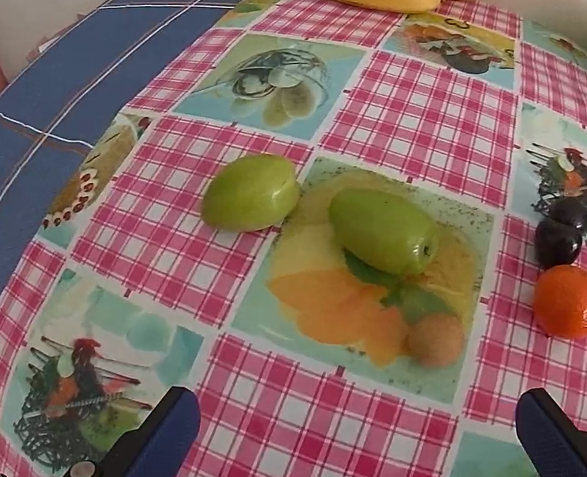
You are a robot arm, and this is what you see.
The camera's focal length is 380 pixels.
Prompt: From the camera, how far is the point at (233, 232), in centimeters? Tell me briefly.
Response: The point at (233, 232) sits 20.9 centimetres from the camera.

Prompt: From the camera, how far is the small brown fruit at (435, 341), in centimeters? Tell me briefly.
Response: The small brown fruit at (435, 341) sits 15.0 centimetres from the camera.

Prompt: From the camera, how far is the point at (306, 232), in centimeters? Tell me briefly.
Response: The point at (306, 232) sits 20.4 centimetres from the camera.

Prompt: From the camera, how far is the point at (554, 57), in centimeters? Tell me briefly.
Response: The point at (554, 57) sits 29.2 centimetres from the camera.

